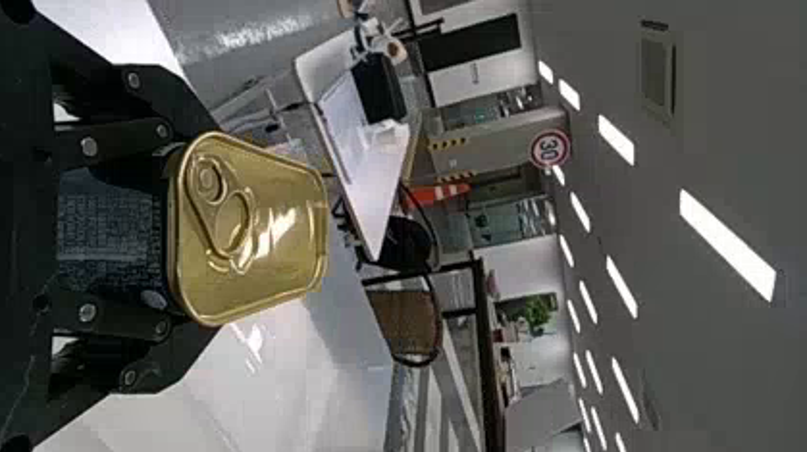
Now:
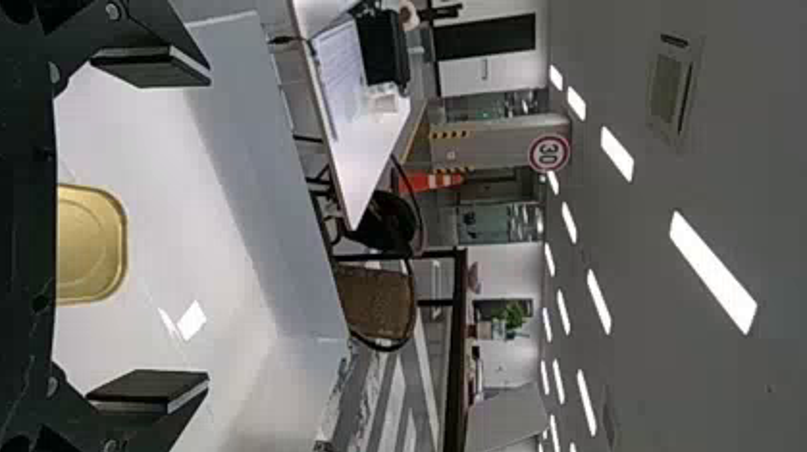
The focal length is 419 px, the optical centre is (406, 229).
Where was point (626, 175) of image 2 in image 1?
[629, 160]
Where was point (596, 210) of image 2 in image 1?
[604, 197]
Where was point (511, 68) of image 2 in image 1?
[500, 68]
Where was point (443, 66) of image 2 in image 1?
[434, 76]
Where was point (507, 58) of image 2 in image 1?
[495, 60]
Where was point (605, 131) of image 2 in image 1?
[602, 120]
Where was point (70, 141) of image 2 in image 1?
hidden
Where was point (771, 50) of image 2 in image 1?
[749, 25]
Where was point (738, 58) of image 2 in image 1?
[719, 35]
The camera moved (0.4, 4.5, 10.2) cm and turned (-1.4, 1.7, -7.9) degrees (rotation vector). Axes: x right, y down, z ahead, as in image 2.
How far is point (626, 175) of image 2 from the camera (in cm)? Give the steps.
Match in image 1: (629, 160)
Lens distortion: small
Without the rotation = (629, 160) rotated by (1.4, -1.7, 7.9) degrees = (622, 181)
Disparity in y = 181 - 175 = 6 px, too small to triangulate
Depth by eye ~ 469.7 cm
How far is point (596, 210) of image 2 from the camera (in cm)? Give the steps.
Match in image 1: (604, 197)
Lens distortion: small
Without the rotation = (604, 197) rotated by (1.4, -1.7, 7.9) degrees = (592, 214)
Disparity in x = 592 - 596 = -4 px, too small to triangulate
Depth by eye ~ 583.1 cm
